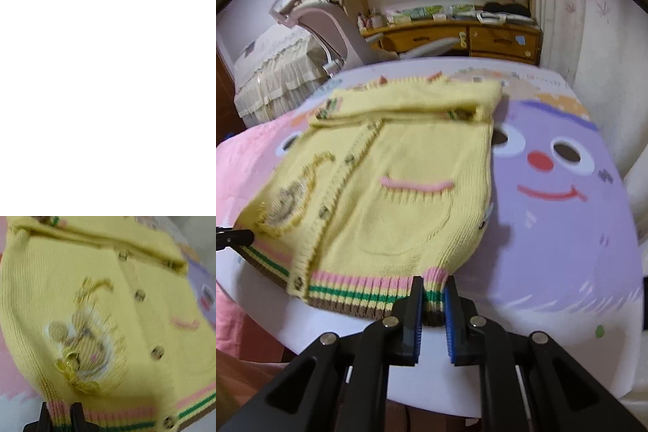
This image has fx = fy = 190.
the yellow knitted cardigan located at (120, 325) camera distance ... 0.202 m
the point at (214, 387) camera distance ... 0.238 m
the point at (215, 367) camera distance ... 0.261 m
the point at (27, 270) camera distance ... 0.184 m
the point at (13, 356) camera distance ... 0.128 m
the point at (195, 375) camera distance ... 0.229 m
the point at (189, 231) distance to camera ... 0.566 m
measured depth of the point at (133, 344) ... 0.198 m
